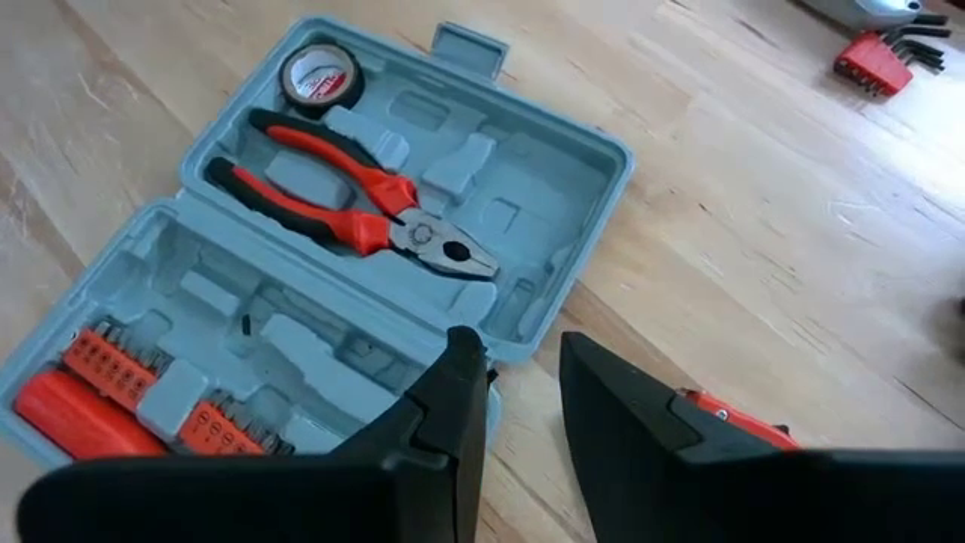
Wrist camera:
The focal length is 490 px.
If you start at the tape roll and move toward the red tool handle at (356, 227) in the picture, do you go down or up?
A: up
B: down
B
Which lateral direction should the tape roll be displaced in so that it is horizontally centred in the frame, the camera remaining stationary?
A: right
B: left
A
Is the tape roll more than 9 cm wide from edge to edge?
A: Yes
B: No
B
